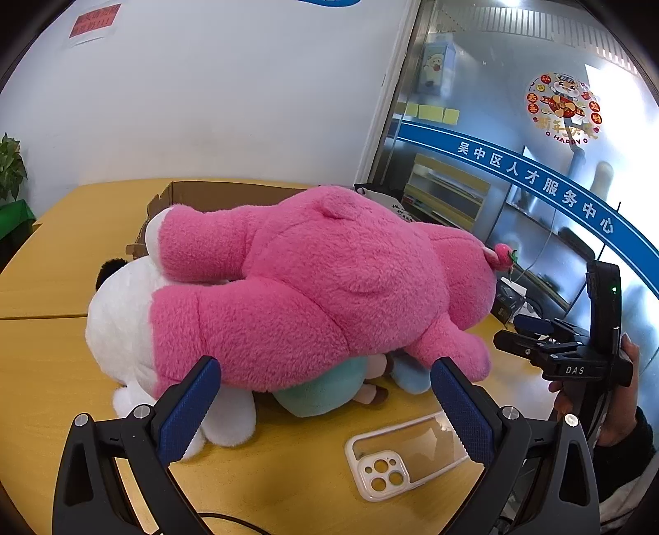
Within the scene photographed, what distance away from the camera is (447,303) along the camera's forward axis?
0.711ft

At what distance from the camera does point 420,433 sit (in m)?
0.24

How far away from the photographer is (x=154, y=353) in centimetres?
12.1

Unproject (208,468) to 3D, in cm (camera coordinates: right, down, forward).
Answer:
(-10.6, 16.7, 16.6)

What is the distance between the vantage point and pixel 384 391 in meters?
0.26

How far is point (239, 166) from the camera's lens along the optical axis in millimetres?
922

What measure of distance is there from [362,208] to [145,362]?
17.8cm

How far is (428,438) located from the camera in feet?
0.78

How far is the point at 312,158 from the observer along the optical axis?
1044mm

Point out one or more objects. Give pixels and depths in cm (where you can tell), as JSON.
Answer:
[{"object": "open cardboard box", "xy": [214, 198], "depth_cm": 53.8}, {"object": "big pink plush bear", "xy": [313, 288], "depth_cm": 15.4}, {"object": "clear phone case", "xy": [400, 457]}]

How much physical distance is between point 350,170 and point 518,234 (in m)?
0.82

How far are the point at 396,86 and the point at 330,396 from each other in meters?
1.34

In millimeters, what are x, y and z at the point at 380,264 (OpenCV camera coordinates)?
(35, -12, 159)

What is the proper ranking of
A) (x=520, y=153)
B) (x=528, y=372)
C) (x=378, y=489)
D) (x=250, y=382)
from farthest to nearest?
(x=520, y=153)
(x=528, y=372)
(x=378, y=489)
(x=250, y=382)

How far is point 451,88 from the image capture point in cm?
75.7

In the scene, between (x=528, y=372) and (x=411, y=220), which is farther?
(x=411, y=220)

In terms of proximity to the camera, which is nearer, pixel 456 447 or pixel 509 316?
pixel 456 447

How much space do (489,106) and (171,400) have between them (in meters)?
1.15
